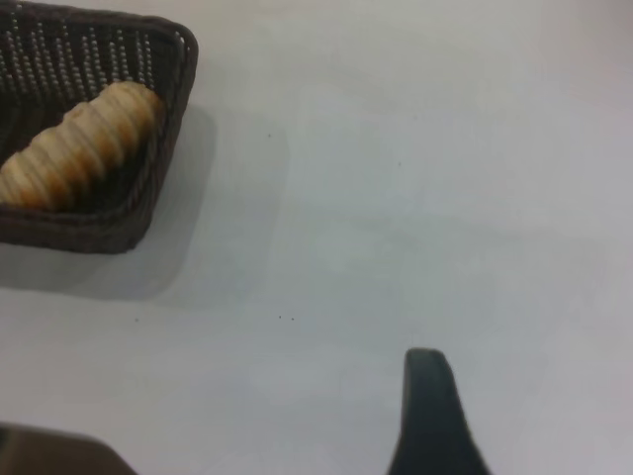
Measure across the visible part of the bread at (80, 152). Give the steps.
Physical span ≈ 5.2 cm
Edges: (58, 124), (103, 180)
Apparent span = √((103 − 58)² + (180 − 124)²) = 72 px
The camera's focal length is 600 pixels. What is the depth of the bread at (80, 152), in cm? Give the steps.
Depth = focal length × physical span / apparent span = 600 × 5.2 / 72 = 43.3 cm
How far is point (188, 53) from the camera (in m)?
0.452
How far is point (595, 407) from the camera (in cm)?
43.0
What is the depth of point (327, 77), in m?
0.583
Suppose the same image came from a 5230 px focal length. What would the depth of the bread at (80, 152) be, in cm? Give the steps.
Depth = focal length × physical span / apparent span = 5230 × 5.2 / 72 = 377.7 cm
